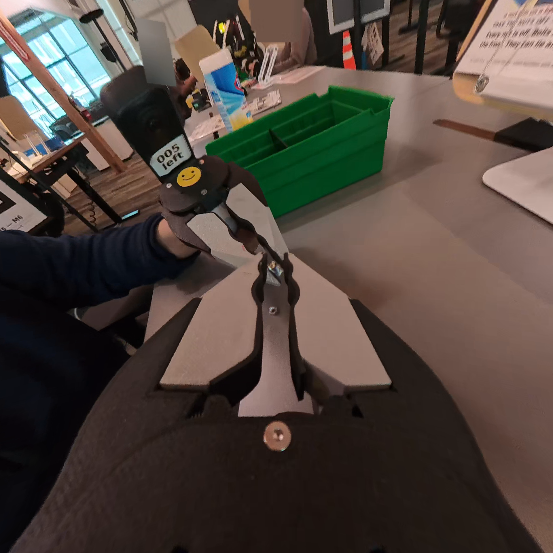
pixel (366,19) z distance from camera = 94.7 centimetres
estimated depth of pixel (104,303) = 51.6 centimetres
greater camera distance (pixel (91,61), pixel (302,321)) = pixel (91,61)
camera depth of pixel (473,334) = 19.6 centimetres
